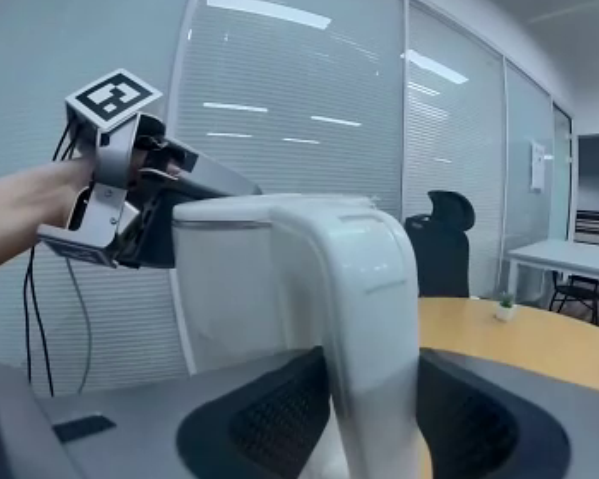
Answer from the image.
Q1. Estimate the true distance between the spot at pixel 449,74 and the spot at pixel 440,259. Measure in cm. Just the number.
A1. 122.2

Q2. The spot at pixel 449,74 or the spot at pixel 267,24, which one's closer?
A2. spot at pixel 267,24

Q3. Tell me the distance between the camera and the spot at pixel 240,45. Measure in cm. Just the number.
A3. 94.6

